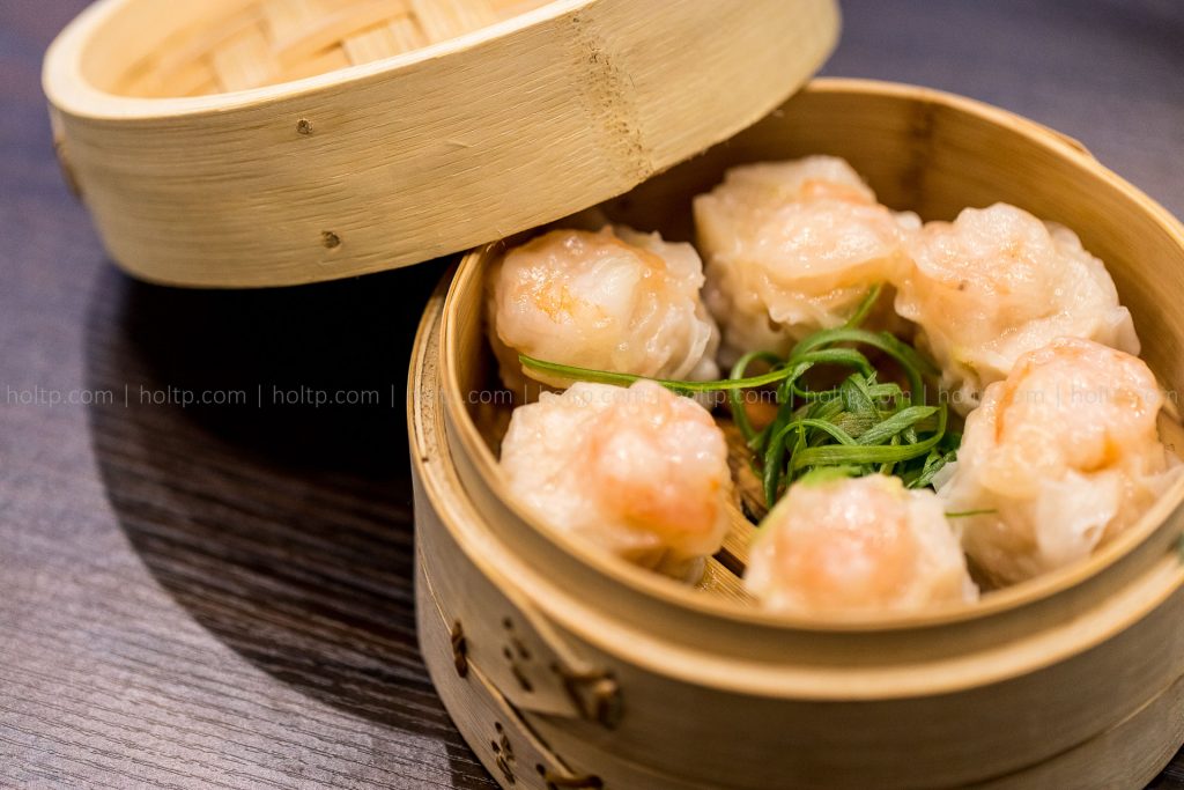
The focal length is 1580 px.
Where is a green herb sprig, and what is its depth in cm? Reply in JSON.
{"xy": [824, 413], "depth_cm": 30.0}
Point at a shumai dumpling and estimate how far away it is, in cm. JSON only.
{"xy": [1005, 295], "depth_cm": 29.2}
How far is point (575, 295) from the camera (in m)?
0.29
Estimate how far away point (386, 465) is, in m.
0.35
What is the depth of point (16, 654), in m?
0.31
